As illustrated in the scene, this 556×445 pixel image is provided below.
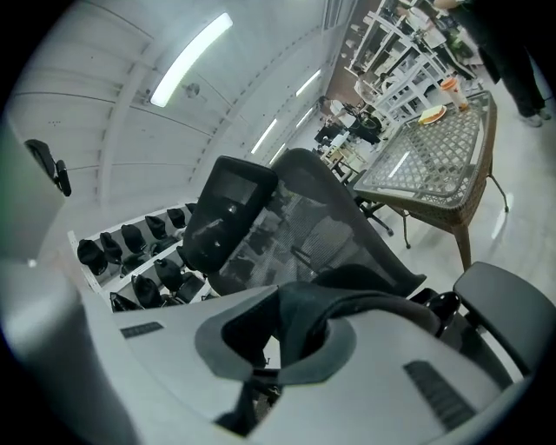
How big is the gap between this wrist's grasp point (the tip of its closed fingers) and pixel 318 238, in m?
0.214

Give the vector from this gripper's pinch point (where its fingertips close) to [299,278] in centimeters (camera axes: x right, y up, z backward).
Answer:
(5.7, -9.3, -22.0)

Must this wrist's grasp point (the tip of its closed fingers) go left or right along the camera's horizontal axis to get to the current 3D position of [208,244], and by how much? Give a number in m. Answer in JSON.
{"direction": "left", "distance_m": 0.208}

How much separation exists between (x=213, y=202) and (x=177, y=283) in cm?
84.4

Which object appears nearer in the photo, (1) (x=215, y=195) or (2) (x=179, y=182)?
(1) (x=215, y=195)

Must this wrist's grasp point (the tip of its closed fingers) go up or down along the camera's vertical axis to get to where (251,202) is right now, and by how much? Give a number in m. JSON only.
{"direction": "up", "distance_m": 0.102}

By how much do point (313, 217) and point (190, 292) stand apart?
1.213 metres

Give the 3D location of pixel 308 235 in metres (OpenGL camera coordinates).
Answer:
(0.068, -0.031, -0.305)

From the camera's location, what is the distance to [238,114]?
7.191 ft

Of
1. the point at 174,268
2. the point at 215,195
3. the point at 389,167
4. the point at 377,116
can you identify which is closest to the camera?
the point at 215,195

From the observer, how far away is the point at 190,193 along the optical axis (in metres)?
2.767

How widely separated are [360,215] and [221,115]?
10.211ft

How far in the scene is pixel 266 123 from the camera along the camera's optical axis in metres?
3.700

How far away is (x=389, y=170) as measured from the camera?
1.626 ft

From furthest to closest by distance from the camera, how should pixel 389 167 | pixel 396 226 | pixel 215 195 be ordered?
pixel 396 226
pixel 389 167
pixel 215 195

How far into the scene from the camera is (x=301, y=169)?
11.35 inches

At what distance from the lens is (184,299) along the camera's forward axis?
0.840 m

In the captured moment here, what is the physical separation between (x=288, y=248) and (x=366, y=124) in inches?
130.99

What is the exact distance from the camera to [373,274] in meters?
0.253

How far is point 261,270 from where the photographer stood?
0.371 meters

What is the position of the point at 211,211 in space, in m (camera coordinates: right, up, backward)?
(-0.192, 0.031, -0.342)

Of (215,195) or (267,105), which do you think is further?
(267,105)

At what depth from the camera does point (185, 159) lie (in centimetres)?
214.2

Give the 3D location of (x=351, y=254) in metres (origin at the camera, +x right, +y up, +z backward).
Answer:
(0.160, -0.071, -0.270)

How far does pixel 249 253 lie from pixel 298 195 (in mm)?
217

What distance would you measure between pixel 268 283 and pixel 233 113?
3.167 m

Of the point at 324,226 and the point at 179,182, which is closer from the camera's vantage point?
the point at 324,226
